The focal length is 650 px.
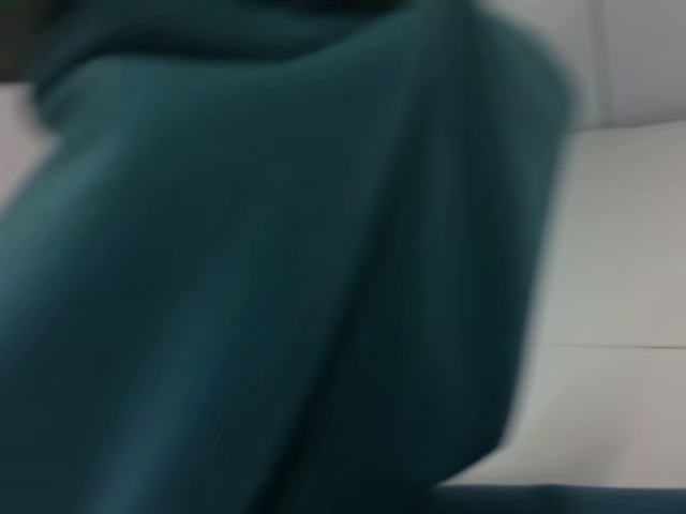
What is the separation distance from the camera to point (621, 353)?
38.3 cm

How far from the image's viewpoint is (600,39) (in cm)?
87.5

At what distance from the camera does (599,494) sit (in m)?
0.282

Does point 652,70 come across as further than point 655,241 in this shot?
Yes

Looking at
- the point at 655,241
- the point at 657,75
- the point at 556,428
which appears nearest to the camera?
the point at 556,428

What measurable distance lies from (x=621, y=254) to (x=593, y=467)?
0.257m

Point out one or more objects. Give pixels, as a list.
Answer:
- cloth [268, 268]

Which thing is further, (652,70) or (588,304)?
(652,70)

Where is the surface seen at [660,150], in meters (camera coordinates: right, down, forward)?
(0.359, -0.125, 0.756)

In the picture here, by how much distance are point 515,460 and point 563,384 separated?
6.9cm

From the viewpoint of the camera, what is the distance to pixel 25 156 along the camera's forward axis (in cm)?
68.5

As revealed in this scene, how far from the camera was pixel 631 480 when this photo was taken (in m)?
0.287

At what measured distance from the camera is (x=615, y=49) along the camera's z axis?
870 millimetres

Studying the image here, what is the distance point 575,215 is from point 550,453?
0.359 meters

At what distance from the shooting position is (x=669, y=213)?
0.568m

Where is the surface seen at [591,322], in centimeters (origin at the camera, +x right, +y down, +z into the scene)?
(15.8, 4.2, 42.7)

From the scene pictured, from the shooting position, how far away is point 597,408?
34.1cm

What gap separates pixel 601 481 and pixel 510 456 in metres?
0.046
